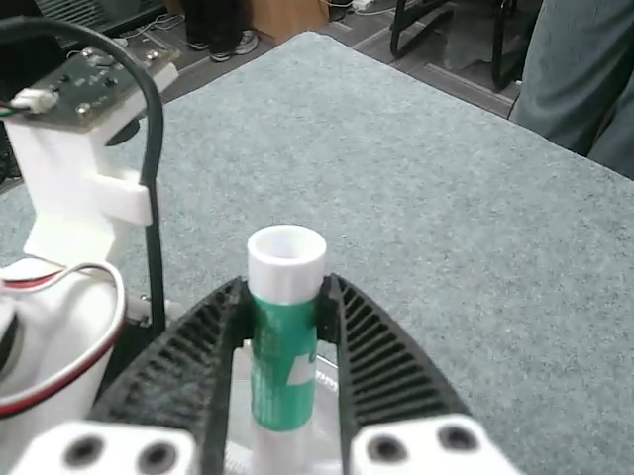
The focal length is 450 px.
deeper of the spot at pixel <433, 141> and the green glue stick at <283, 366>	spot at pixel <433, 141>
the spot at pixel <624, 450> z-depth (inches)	11.3
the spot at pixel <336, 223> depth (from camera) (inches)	17.1
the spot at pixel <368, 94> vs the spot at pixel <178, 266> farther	spot at pixel <368, 94>
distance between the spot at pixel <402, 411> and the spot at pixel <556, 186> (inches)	16.2
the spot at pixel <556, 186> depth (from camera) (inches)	16.9
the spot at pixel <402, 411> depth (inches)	3.4
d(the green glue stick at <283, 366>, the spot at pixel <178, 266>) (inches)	12.3
